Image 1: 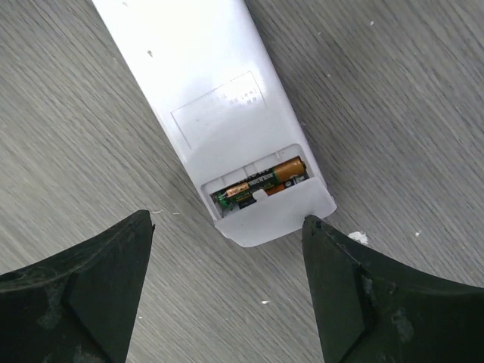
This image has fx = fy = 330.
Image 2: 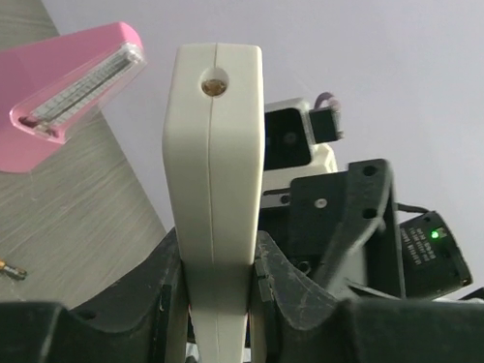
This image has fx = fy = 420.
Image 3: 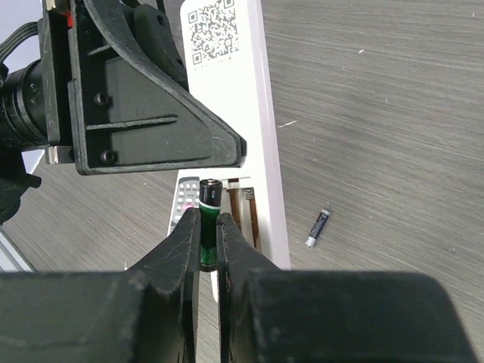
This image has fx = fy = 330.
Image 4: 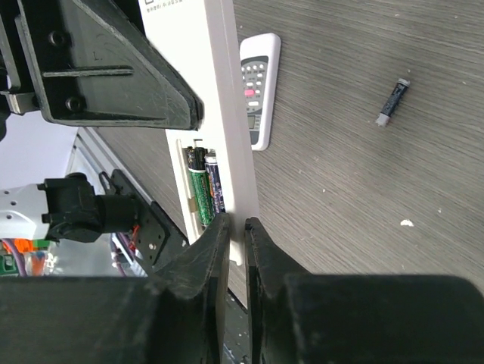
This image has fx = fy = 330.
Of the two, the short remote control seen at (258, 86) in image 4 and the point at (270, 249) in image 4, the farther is the short remote control seen at (258, 86) in image 4.
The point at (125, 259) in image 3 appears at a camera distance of 44.7 centimeters.
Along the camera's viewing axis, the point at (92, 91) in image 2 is 42.5 centimeters out.
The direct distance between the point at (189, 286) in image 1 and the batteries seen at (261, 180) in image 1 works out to 8.2 centimeters.
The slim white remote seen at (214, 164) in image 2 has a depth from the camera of 8.3 centimeters.
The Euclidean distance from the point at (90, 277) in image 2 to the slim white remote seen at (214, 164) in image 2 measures 48.9 centimeters.
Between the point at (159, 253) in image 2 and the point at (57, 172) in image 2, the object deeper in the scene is the point at (57, 172) in image 2.
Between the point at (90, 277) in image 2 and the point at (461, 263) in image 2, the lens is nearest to the point at (461, 263) in image 2.
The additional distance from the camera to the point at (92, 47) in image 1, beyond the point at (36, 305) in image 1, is 9.3 centimeters.
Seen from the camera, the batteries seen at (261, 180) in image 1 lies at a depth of 14.9 centimeters.
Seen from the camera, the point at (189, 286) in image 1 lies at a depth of 18.7 centimeters.
